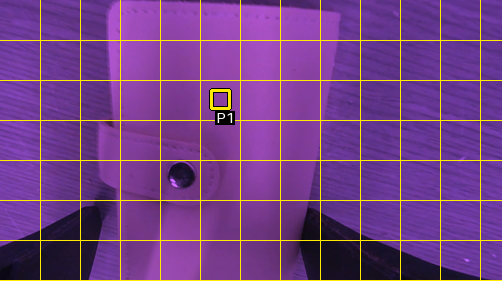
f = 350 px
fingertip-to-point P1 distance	6 cm
